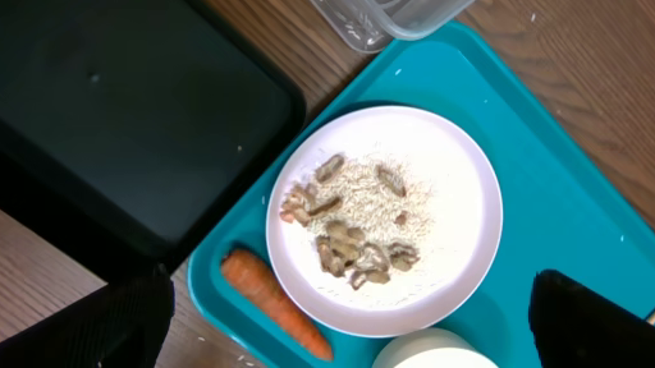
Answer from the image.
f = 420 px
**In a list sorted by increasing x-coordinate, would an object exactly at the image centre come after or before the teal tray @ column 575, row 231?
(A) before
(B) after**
A

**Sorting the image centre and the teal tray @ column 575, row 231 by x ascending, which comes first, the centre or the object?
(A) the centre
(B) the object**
A

